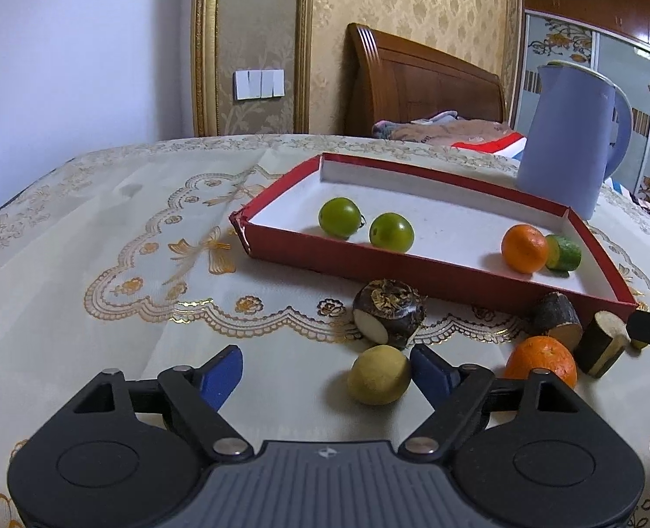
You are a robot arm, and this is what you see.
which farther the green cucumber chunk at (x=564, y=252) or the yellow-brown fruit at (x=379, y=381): The green cucumber chunk.
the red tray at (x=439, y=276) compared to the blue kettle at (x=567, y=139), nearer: The red tray.
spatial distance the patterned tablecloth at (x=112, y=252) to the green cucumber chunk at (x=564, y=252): 403 mm.
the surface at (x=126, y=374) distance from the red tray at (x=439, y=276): 198 mm.
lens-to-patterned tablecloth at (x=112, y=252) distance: 246 mm.
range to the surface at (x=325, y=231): 265 mm.
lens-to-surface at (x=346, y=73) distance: 1119 mm.
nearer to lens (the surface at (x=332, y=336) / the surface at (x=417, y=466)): The surface at (x=417, y=466).
